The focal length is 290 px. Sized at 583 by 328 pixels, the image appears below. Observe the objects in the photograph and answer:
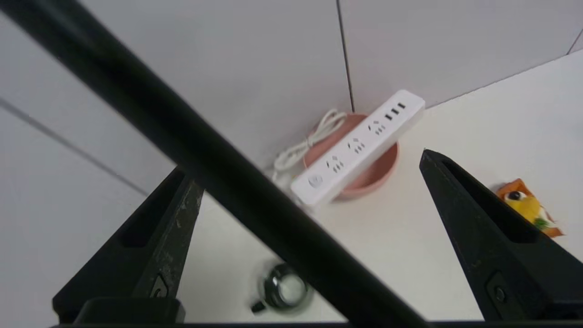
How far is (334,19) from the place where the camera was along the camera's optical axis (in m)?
0.37

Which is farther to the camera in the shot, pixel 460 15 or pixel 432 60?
pixel 432 60

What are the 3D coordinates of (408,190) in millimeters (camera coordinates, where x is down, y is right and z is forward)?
(40, 192, 480)

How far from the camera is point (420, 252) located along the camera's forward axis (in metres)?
0.43

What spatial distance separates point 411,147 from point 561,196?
0.21m

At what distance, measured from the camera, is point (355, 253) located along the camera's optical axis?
452 mm

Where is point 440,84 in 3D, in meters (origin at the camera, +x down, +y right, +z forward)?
(-0.143, 0.262, 0.511)

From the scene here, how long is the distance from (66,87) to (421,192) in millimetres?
512

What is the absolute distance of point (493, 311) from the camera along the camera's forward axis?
8.0 cm

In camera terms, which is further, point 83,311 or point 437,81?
point 437,81

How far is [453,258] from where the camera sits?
0.41m

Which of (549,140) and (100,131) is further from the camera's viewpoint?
(549,140)

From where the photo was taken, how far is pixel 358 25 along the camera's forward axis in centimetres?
38.5

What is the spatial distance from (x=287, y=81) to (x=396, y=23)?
0.544ft

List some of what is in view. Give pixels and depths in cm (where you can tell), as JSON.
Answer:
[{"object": "dark glass cup", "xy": [284, 287]}, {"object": "pink bowl", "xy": [378, 170], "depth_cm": 48.1}, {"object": "long white power strip", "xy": [360, 146], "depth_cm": 42.2}, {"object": "black cable", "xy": [227, 173]}]

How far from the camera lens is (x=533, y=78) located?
52.0 centimetres

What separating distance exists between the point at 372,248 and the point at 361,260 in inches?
1.02

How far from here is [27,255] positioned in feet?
1.70
